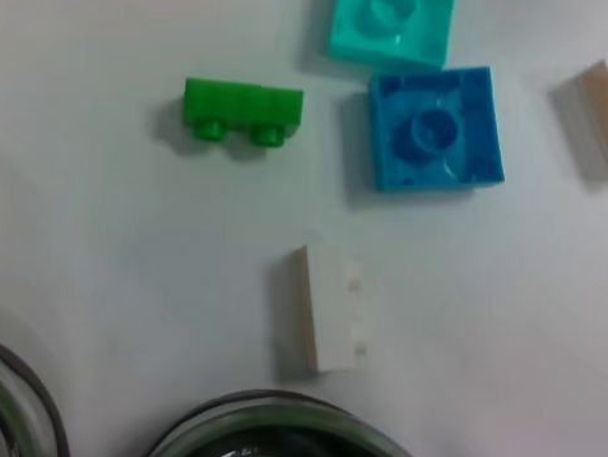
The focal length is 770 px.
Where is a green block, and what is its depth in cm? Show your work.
Position in the image: (245, 109)
Edge pixels: (182, 107), (301, 120)
Size in the image = √((301 − 182)² + (120 − 107)²) = 120 px
Actual size ≈ 3.2 cm
Distance = focal length × actual size ÷ size in the image = 770 × 3.2 ÷ 120 = 20.5 cm
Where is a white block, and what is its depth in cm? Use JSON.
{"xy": [329, 308], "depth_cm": 19.6}
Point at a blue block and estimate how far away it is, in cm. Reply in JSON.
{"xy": [436, 129], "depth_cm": 21.2}
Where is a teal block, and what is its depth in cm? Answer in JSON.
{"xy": [395, 3], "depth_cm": 21.7}
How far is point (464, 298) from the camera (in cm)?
21.1
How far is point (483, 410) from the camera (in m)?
0.206
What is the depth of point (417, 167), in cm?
20.9
